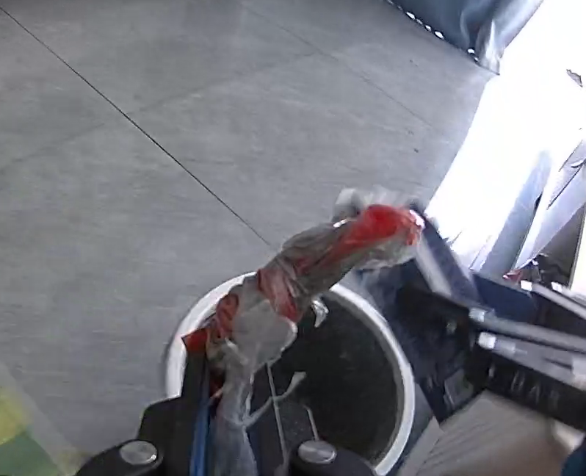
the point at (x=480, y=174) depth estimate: 130.8 centimetres
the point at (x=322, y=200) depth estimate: 98.3 centimetres
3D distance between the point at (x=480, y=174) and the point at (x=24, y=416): 137.9 centimetres
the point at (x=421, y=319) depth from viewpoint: 20.0 centimetres
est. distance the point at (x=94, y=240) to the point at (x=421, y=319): 67.0 centimetres
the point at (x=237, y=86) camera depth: 118.3 centimetres
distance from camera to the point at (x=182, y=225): 81.6 centimetres
